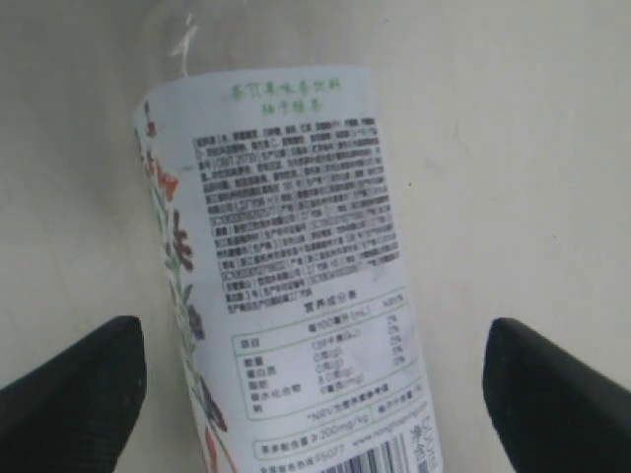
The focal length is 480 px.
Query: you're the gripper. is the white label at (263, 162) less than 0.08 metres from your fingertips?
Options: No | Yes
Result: Yes
